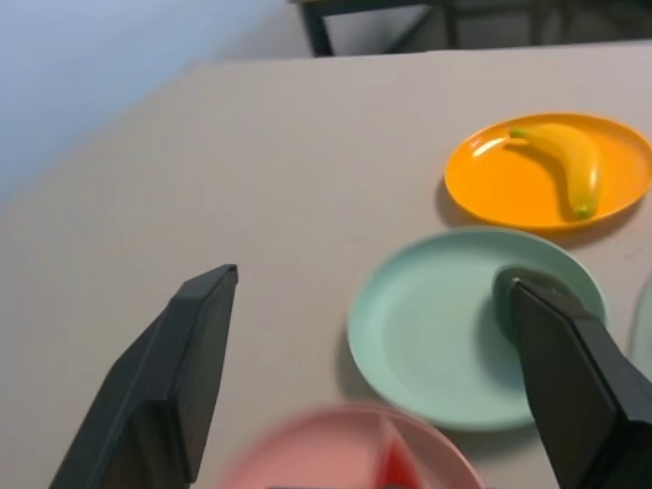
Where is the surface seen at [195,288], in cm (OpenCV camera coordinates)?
(-2.9, 1.0, 10.8)

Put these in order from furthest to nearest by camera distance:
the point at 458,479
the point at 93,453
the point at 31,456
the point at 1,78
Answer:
the point at 1,78 → the point at 31,456 → the point at 458,479 → the point at 93,453

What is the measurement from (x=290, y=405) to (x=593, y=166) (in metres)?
0.370

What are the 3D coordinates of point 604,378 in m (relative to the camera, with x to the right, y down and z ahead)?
(0.049, 0.024, 0.084)

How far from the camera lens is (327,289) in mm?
471

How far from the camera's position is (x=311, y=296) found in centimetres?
47.0

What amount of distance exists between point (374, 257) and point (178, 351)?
15.88 inches

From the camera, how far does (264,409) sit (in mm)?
391

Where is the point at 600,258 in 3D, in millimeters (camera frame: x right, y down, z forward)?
(233, 12, 409)

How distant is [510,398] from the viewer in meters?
0.331

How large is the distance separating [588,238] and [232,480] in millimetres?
358

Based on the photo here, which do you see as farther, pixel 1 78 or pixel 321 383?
pixel 1 78

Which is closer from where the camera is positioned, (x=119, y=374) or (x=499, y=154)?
(x=119, y=374)

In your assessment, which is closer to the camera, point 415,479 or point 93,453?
point 93,453

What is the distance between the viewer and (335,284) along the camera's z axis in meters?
0.472

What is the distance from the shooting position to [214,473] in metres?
0.362

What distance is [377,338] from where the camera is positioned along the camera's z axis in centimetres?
40.9

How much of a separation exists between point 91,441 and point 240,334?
0.397 m

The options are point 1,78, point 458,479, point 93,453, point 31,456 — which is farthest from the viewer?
point 1,78

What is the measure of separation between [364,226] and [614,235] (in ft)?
0.769

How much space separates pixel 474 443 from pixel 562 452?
25.4cm

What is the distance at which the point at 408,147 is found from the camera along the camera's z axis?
24.18 inches

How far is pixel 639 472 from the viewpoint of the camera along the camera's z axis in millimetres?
78
